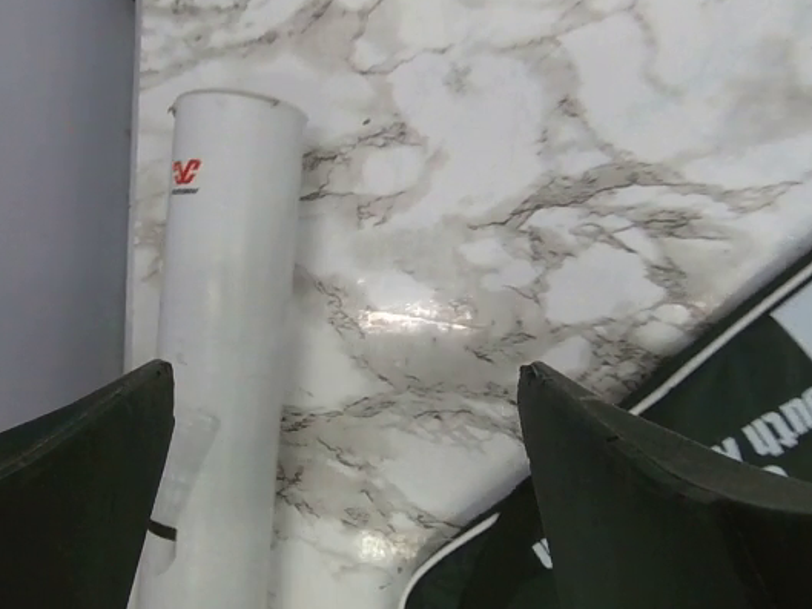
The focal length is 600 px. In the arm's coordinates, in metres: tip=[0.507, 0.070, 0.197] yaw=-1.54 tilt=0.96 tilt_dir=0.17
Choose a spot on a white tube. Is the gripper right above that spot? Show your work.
White tube: at (237, 140)
Spot straight below the gripper: (423, 357)
Gap right in the picture: about -0.080 m
Gap up in the picture: about 0.104 m
Picture right, in the arm's axes = (cos(yaw), sin(yaw)) = (cos(-1.54), sin(-1.54)) = (0.031, -1.000)
Picture up, in the arm's axes = (-sin(yaw), cos(yaw)) = (1.000, 0.031)
Move = gap right * picture right + gap up * picture up = -0.080 * (0.031, -1.000) + 0.104 * (1.000, 0.031) = (0.102, 0.083) m
Target = tip + move = (0.507, 0.070) + (0.102, 0.083) = (0.609, 0.153) m
Length of the move = sqrt(0.102^2 + 0.083^2) = 0.132 m
Lined up (within 0.02 m)? 0.132 >= 0.02, so no
